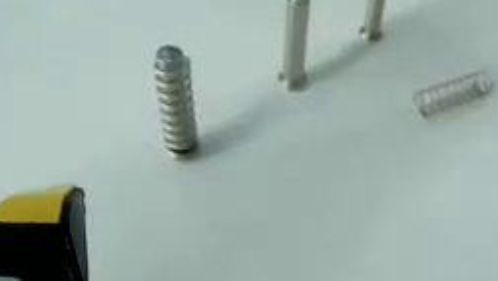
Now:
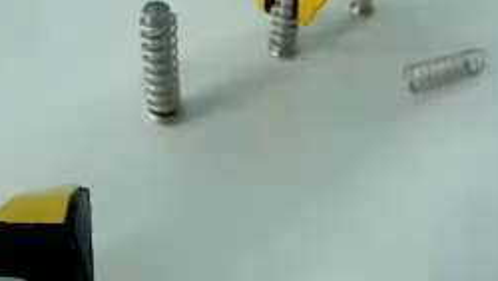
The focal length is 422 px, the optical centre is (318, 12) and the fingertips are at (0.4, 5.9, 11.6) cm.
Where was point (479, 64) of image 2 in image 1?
[487, 85]
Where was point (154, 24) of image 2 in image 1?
[168, 69]
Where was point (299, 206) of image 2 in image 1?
[314, 235]
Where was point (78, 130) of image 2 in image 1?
[96, 169]
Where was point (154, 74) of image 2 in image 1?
[170, 115]
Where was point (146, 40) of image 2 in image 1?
[160, 84]
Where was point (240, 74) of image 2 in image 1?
[253, 108]
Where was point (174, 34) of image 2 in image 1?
[188, 77]
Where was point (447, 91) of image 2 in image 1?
[457, 113]
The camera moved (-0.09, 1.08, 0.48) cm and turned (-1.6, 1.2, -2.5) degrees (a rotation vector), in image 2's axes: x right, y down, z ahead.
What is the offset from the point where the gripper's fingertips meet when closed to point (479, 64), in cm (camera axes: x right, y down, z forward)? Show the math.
Same point in image 1: (487, 85)
Lens distortion: too large to triangulate
Estimated depth ≈ 24.5 cm
Right of the camera ≈ 9.9 cm
Down from the camera ≈ 3.2 cm
Offset = (right, down, depth) - fingertips = (9.9, 3.2, 24.5) - (0.4, 5.9, 11.6) = (9.5, -2.7, 12.9) cm
Between the fingers? no
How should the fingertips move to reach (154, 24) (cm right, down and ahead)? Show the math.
Same point in image 1: (168, 69)
Lens distortion: small
Without the rotation = (168, 69) rotated by (1.6, -1.2, 2.5) degrees = (156, 51)
Shift in y = 51 - 24 = 27 px
Pixels from centre = 51 - 12 = 39 px
Depth = (focal length × move down - pixels from centre × move ahead) / shift = (422 × 1.08 - 39 × 0.48) / 27 = (455.76 - 18.72) / 27 = 437.04 / 27 = 16.2 cm
Right of the camera ≈ -6.6 cm
Down from the camera ≈ 0.5 cm
Offset = (right, down, depth) - fingertips = (-6.6, 0.5, 16.2) - (0.4, 5.9, 11.6) = (-7.0, -5.4, 4.6) cm
Between the fingers? no
